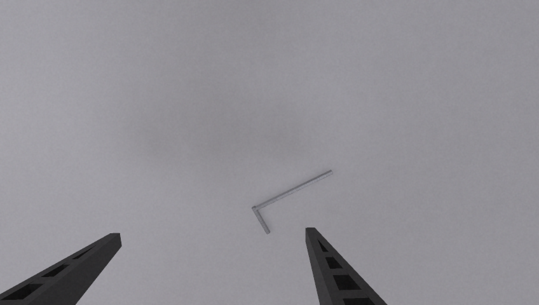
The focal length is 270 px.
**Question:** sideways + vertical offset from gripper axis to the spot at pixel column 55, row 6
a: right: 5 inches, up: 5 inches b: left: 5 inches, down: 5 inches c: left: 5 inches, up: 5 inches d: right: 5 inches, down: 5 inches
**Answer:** c

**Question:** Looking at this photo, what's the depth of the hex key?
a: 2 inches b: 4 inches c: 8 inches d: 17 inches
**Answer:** c

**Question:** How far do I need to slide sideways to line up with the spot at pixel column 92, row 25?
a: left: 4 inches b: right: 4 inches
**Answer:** a

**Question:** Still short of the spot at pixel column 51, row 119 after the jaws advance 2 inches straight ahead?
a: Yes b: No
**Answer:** a

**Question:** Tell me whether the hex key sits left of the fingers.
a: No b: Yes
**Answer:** a

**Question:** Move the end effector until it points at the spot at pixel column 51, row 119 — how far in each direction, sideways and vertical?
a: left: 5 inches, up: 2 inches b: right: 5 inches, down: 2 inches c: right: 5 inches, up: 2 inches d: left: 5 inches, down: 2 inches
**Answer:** a

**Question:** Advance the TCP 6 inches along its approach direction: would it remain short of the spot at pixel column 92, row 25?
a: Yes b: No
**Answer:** b

